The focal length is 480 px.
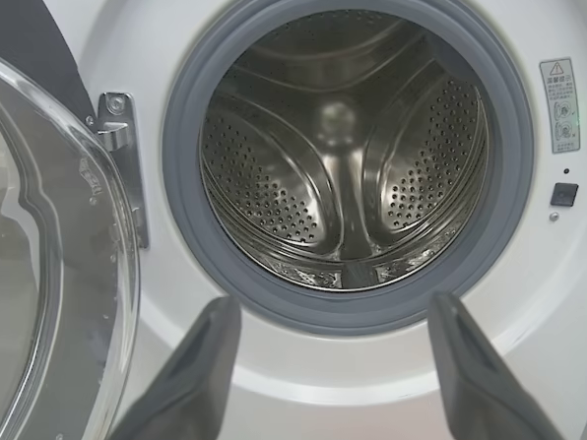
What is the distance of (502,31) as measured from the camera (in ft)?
1.201

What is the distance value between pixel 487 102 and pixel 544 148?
2.56 inches

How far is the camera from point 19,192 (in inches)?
11.42

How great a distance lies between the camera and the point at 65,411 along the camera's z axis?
335 millimetres

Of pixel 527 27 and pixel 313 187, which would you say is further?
pixel 313 187

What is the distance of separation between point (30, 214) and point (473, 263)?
14.31 inches

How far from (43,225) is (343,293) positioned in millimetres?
293

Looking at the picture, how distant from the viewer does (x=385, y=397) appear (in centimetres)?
49.0

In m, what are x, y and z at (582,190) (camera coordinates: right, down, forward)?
(0.262, -0.027, 0.411)

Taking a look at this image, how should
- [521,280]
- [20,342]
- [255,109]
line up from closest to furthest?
[20,342]
[521,280]
[255,109]

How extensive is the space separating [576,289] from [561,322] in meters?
0.037

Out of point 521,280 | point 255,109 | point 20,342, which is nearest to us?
point 20,342

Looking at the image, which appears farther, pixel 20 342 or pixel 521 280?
pixel 521 280

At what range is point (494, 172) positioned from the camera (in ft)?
1.377

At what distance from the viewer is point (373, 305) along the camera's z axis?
48.1cm

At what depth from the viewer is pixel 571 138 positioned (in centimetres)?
39.5

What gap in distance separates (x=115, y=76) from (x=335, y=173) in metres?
0.409

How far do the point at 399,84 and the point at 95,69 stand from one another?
40.8 cm

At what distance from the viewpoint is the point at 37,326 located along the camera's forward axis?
323mm

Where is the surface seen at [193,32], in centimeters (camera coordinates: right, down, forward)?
(-7.6, -14.5, 38.1)

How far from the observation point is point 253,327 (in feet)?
1.587

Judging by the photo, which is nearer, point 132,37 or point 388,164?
point 132,37

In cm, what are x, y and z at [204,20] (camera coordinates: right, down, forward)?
(-6.7, -15.4, 37.7)
